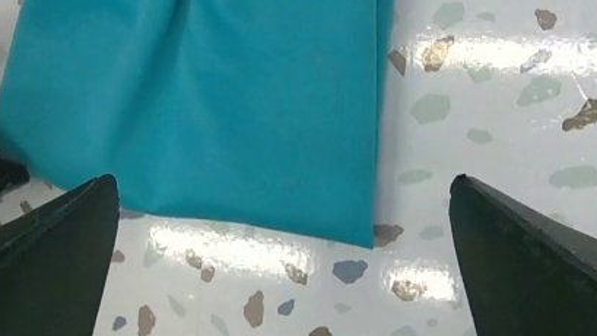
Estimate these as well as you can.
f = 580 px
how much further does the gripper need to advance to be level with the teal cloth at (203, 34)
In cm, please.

Approximately 15.4 centimeters

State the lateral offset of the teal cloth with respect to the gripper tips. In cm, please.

Left by 4.4 centimeters

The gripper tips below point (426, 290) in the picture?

No

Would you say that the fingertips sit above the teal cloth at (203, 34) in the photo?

No

